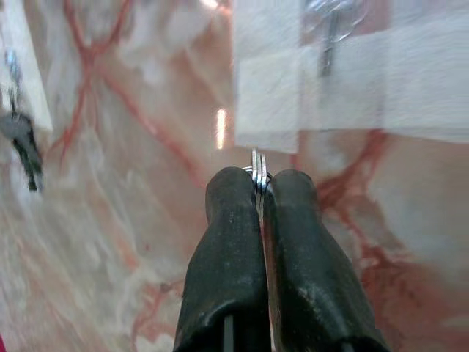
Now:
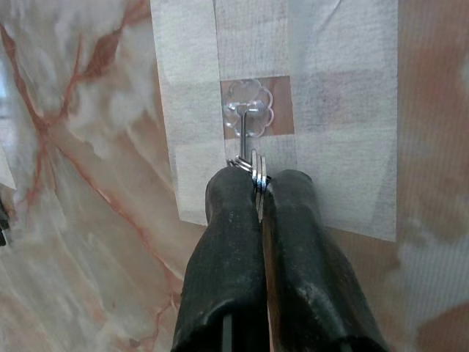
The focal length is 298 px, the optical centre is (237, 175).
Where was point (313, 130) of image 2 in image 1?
[412, 23]
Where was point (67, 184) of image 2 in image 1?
[110, 118]
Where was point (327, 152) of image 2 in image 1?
[425, 48]
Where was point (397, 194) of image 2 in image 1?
out of view
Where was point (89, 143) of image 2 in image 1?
[139, 69]
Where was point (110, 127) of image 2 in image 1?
[166, 47]
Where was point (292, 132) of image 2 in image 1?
[387, 27]
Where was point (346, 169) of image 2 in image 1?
[448, 66]
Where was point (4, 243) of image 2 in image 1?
[34, 189]
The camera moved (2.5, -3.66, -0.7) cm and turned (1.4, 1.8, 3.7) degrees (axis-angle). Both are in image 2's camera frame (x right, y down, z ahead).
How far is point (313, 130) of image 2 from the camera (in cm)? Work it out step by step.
Match in image 1: (412, 23)
Lens distortion: small
Corrected for the turn = (412, 23) rotated by (-1.4, -1.8, -3.7) degrees = (388, 24)
Shift in y = 24 - 130 = -106 px
Pixels from centre = 24 - 175 = -151 px
Depth = (focal length · move down - pixels from centre · move ahead) / shift = (298 · (-3.66) - (-151) · (-0.7)) / (-106) = (-1090.68 - 105.7) / (-106) = -1196.38 / (-106) = 11.3 cm
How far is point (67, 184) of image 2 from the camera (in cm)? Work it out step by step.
Match in image 1: (110, 118)
Lens distortion: small
Corrected for the turn = (110, 118) rotated by (-1.4, -1.8, -3.7) degrees = (96, 133)
Shift in y = 133 - 184 = -51 px
Pixels from centre = 133 - 175 = -42 px
Depth = (focal length · move down - pixels from centre · move ahead) / shift = (298 · (-3.66) - (-42) · (-0.7)) / (-51) = (-1090.68 - 29.4) / (-51) = -1120.08 / (-51) = 22.0 cm
